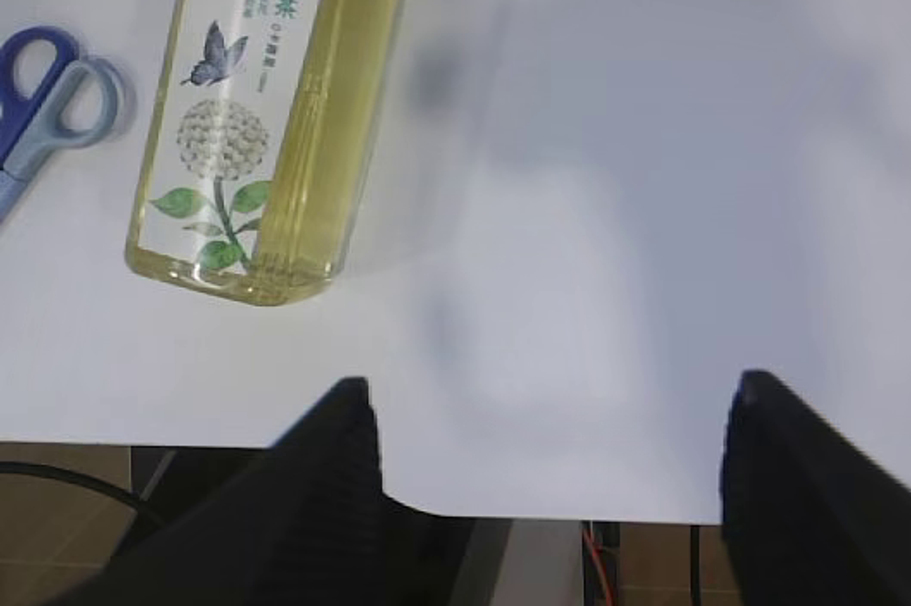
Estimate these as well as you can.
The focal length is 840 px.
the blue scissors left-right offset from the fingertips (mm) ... 191 left
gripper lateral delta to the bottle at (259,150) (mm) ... 86 left
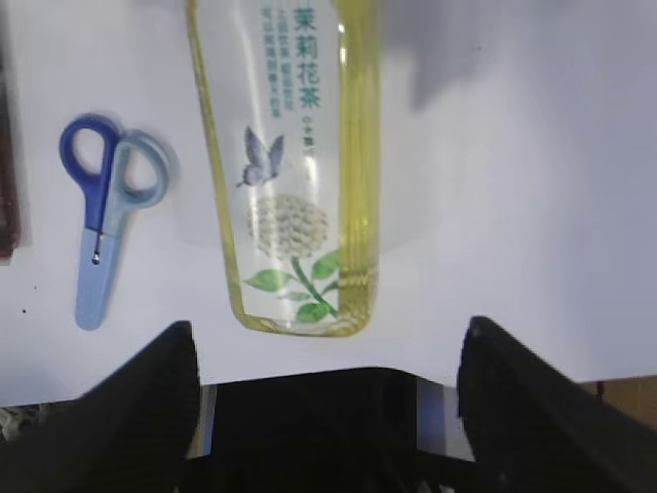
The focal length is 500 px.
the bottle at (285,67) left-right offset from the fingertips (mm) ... 10 left
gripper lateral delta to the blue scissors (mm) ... 101 left
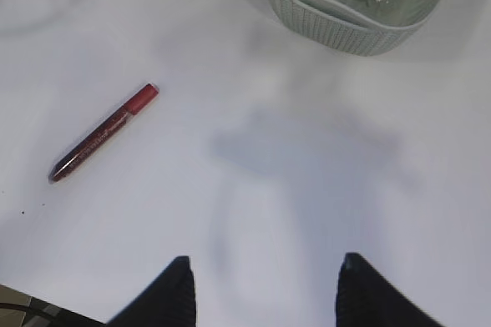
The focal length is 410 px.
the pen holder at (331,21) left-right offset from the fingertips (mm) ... 60 right
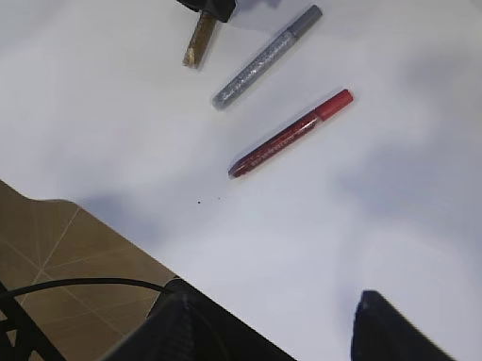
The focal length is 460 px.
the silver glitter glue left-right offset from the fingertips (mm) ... 22 right
